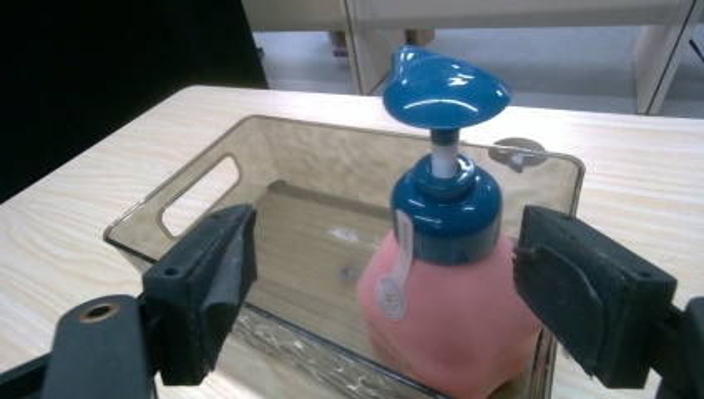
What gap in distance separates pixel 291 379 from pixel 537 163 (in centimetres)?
20.2

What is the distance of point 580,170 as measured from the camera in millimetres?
202

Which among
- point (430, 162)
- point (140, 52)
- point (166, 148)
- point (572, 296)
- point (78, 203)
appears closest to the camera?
point (572, 296)

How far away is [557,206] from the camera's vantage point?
22.8cm

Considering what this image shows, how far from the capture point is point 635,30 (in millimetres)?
2017

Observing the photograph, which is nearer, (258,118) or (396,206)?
(396,206)

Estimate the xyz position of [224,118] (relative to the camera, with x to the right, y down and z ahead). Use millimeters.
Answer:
(-176, -114, 503)

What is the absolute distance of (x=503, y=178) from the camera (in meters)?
0.244

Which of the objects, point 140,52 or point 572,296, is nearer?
point 572,296

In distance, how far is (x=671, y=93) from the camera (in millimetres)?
1540

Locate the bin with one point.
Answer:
(200,178)

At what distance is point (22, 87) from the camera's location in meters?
0.839

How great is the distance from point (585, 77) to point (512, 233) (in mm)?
1922

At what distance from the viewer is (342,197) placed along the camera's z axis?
33.3cm

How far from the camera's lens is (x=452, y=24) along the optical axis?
153.7cm

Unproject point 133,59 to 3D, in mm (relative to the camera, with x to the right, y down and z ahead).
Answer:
(-672, -438, 1107)

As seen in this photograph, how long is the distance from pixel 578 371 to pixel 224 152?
291 mm

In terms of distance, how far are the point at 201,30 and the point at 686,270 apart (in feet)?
4.826
